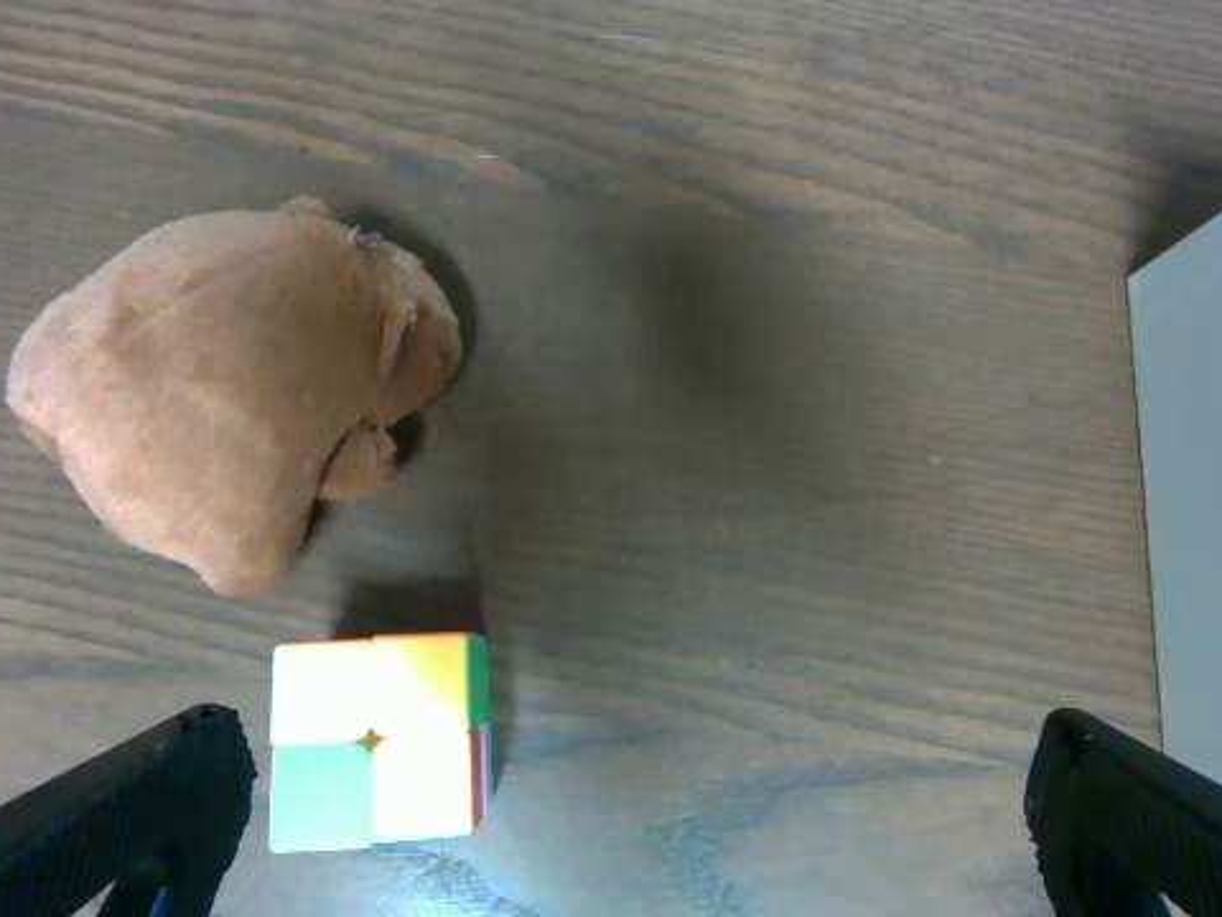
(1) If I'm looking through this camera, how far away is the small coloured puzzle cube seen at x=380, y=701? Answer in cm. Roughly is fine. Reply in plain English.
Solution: Relative to the camera, the small coloured puzzle cube seen at x=380, y=701 sits at a depth of 21 cm.
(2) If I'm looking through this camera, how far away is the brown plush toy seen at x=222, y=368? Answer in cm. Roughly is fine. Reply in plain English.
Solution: Relative to the camera, the brown plush toy seen at x=222, y=368 sits at a depth of 19 cm.
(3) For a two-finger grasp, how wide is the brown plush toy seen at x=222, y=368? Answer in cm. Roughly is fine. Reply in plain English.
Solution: Measured across, the brown plush toy seen at x=222, y=368 comes to 10 cm.
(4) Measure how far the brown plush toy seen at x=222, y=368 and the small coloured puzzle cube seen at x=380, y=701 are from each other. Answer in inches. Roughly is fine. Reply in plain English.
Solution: Measured in 3D, the distance from the brown plush toy seen at x=222, y=368 to the small coloured puzzle cube seen at x=380, y=701 is 4 in.
